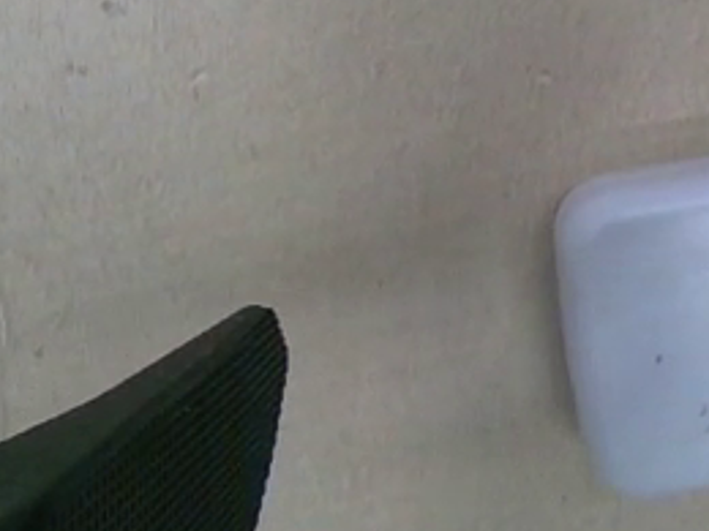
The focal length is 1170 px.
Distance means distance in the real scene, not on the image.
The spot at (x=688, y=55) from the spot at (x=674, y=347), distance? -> Approx. 4.7 cm.
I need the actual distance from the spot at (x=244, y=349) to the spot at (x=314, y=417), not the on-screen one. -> Approx. 7.4 cm.
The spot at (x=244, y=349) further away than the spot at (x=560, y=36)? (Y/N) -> N.
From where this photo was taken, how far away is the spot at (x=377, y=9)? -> Approx. 18.2 cm.
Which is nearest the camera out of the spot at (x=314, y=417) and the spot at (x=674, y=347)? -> The spot at (x=674, y=347).
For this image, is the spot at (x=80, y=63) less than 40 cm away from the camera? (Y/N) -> Y.
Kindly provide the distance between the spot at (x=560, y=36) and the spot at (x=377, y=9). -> Approx. 2.9 cm.
